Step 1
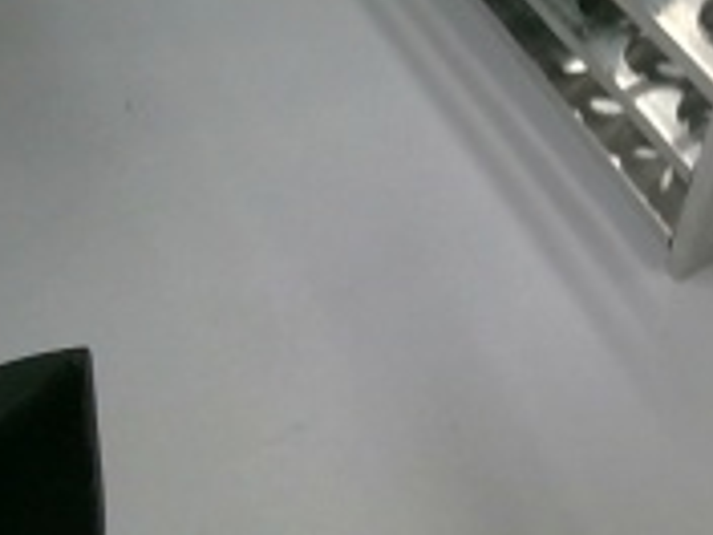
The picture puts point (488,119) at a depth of eleven inches.
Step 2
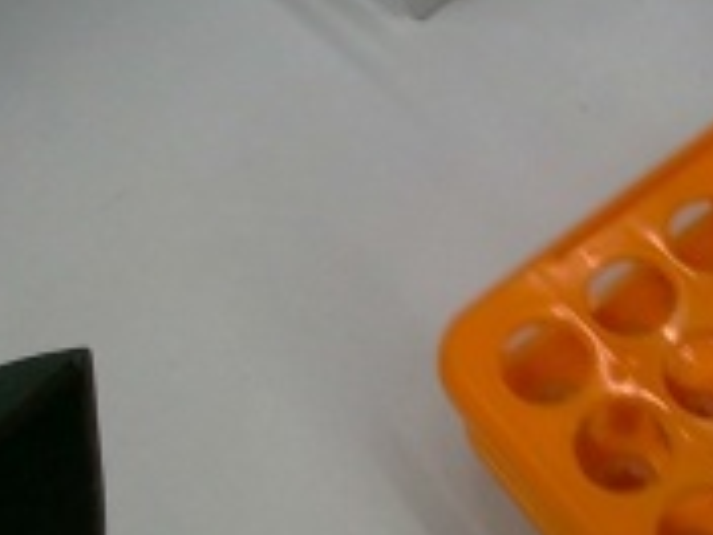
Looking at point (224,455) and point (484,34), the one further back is point (484,34).
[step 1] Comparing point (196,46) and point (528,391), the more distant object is point (196,46).
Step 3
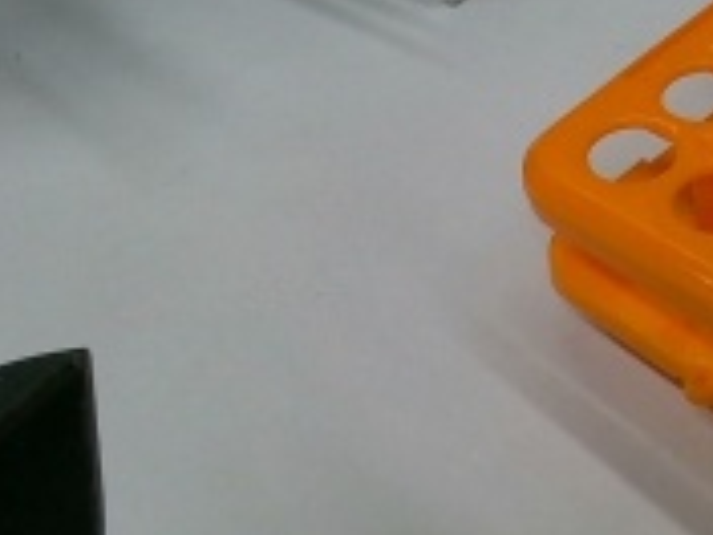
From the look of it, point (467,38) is twelve inches from the camera.
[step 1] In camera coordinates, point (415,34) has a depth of twelve inches.
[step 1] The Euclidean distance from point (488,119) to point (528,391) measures four inches.
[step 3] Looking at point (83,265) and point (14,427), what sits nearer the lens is point (14,427).
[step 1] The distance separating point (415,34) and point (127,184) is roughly four inches.
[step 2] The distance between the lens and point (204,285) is ten inches.
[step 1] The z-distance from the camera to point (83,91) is twelve inches.
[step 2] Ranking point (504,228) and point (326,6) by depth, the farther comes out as point (326,6).
